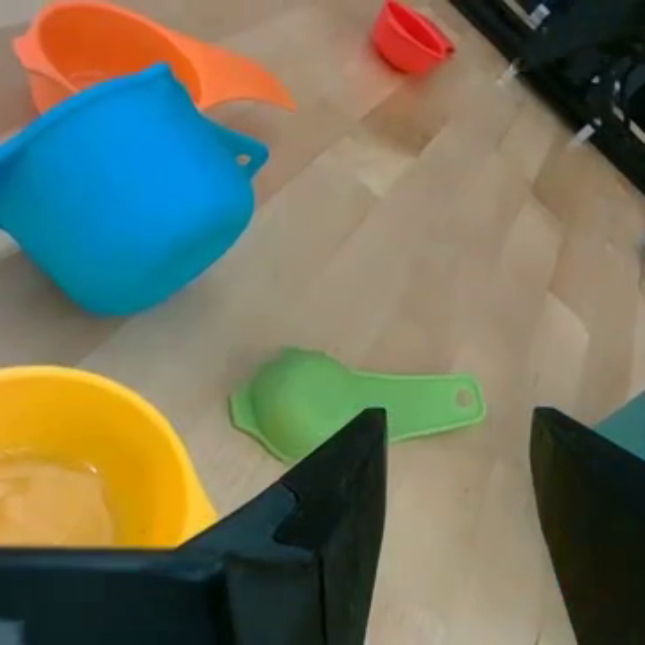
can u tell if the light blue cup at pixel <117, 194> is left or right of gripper Left.
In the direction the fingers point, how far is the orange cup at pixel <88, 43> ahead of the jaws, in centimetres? About 20.3 centimetres.
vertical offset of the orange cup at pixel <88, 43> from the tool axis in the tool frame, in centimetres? Up: 8.9 centimetres.
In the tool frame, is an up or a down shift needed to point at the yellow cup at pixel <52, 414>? Down.
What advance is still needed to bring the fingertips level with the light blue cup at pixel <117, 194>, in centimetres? About 10.0 centimetres.
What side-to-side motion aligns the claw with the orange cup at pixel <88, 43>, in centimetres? Left: 15.9 centimetres.
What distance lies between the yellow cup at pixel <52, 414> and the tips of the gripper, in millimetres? About 139 millimetres.
